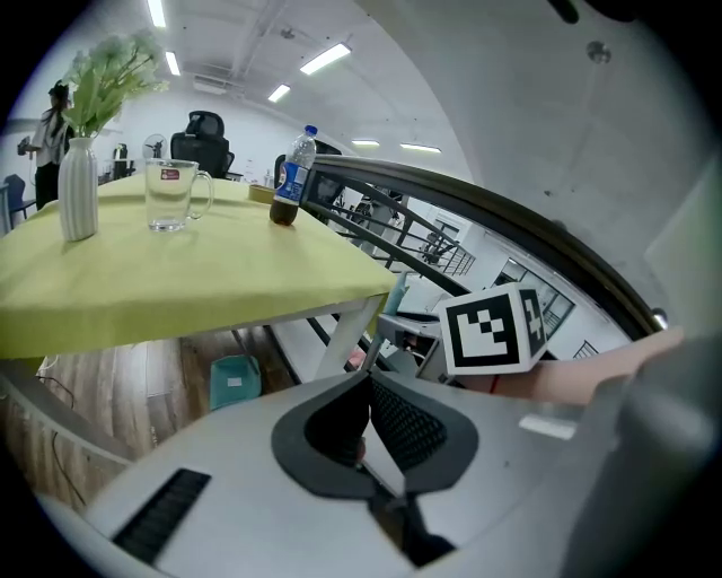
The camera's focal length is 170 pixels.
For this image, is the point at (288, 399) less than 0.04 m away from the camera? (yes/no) No
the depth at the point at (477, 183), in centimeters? 248.5 cm or so.
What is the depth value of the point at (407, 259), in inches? The camera is 18.2 in from the point at (407, 259).
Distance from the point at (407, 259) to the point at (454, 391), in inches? My estimate is 16.5 in.
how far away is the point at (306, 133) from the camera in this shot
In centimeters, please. It's about 28.0 cm away.
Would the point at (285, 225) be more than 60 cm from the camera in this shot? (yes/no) No
